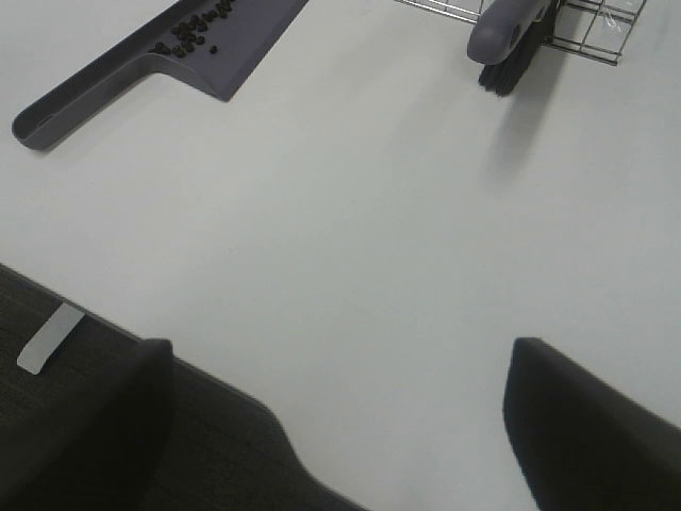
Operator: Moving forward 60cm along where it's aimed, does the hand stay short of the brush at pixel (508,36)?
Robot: no
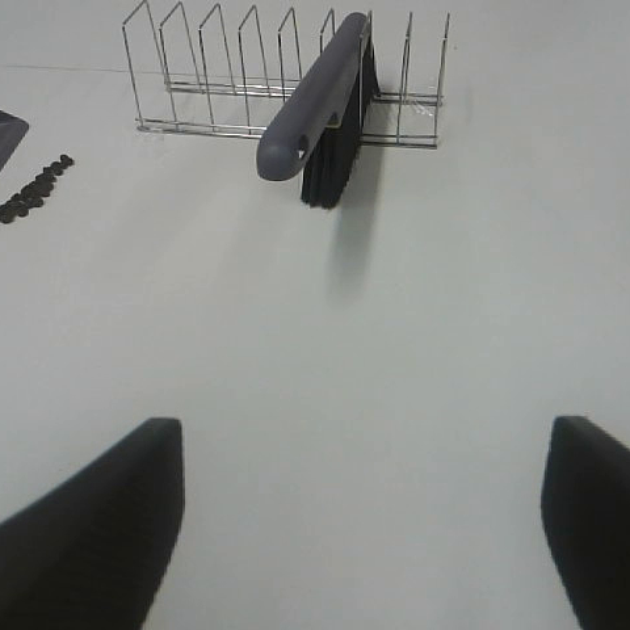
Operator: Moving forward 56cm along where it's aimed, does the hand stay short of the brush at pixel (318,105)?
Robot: no
